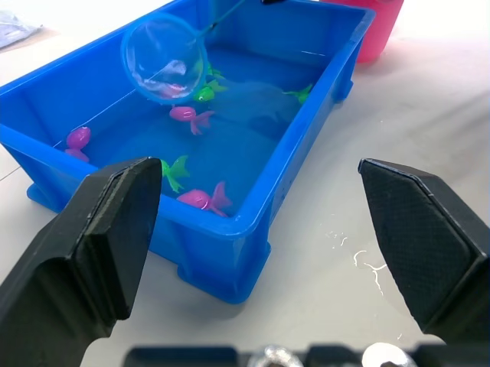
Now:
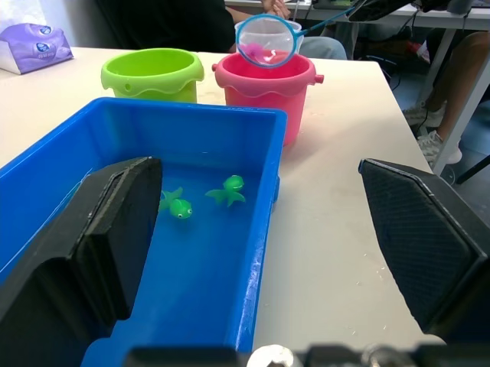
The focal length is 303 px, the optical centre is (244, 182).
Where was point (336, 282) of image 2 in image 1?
hidden
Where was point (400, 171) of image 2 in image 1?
on the gripper
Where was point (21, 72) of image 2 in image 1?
out of view
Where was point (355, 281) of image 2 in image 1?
hidden
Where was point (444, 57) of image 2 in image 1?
out of view
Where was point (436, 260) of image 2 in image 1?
on the gripper
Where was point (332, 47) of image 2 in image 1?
out of view
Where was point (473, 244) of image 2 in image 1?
on the gripper
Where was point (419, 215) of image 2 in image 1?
on the gripper
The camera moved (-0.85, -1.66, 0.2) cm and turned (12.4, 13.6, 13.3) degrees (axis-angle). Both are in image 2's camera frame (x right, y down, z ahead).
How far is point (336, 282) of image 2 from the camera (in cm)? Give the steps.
Match in image 1: hidden, so can't triangulate
Depth by eye ≈ 22.2 cm
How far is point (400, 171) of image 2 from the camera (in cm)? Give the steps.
Match in image 1: it moves with the camera, so can't triangulate
Depth by eye ≈ 8.0 cm
